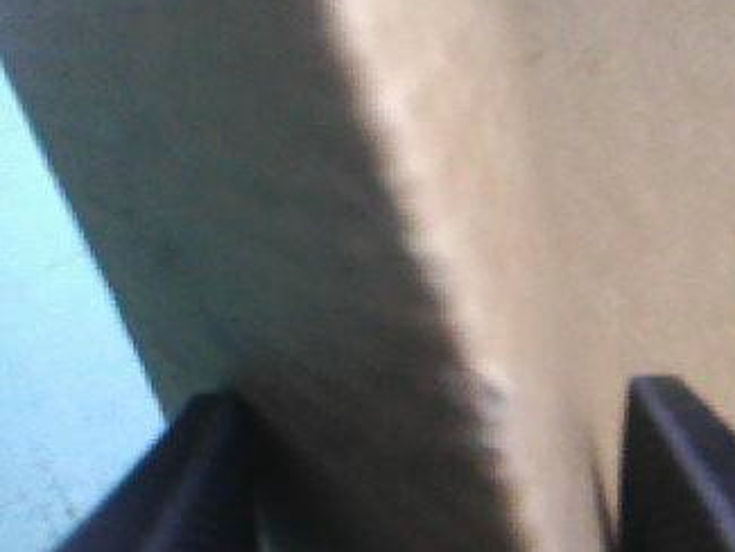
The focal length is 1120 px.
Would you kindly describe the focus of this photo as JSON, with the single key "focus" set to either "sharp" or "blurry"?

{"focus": "blurry"}

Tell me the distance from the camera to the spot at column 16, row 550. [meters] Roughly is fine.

The spot at column 16, row 550 sits about 0.42m away.

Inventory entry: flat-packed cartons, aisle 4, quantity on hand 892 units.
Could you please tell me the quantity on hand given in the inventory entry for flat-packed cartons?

The quantity on hand is 892 units.

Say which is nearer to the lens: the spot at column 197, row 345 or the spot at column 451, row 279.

Going with the spot at column 451, row 279.

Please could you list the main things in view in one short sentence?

In view are two dark gripper fingers, a large brown cardboard-like object with a shaded side, and a light blue surface.

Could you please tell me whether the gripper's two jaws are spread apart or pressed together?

The two jaws are spread apart.

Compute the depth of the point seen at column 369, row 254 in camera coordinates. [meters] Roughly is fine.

I'd estimate 0.09m.

